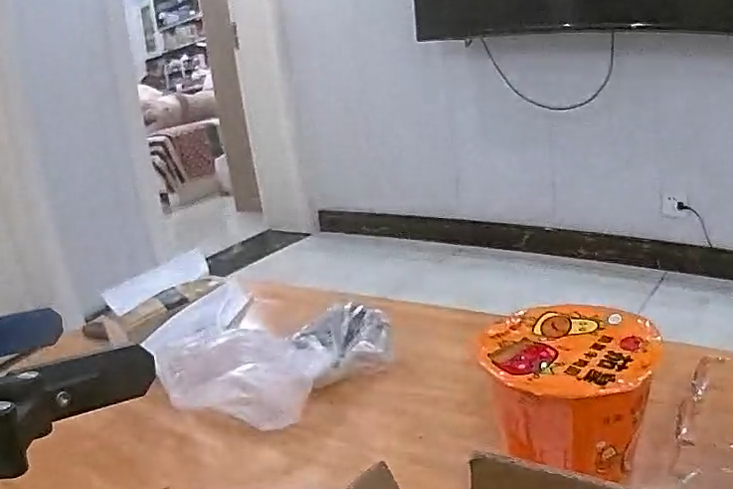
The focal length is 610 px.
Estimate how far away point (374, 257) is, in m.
2.399
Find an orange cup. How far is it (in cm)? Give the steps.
Pixel: (569, 370)
Endpoints: (481, 364), (645, 402)
Size in pixels = √((645 − 481)² + (402 − 364)²) = 168 px
Real size ≈ 12.0 cm
Depth = focal length × real size / size in pixels = 610 × 12.0 / 168 = 43.6 cm
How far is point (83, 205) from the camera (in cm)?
183.6
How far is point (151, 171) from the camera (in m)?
2.046
